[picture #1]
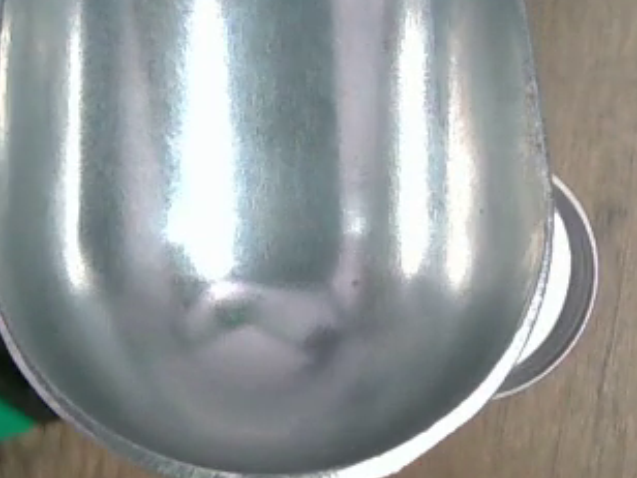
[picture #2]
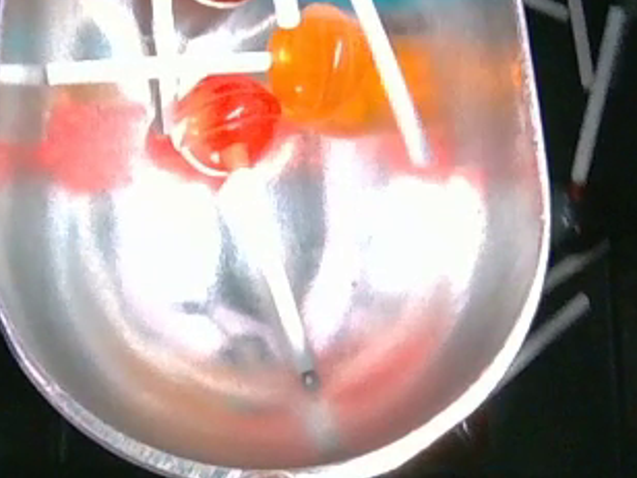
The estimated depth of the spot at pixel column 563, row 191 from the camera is 15.7 cm.
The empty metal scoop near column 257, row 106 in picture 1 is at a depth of 11.4 cm.
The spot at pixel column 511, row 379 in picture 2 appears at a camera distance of 14.9 cm.
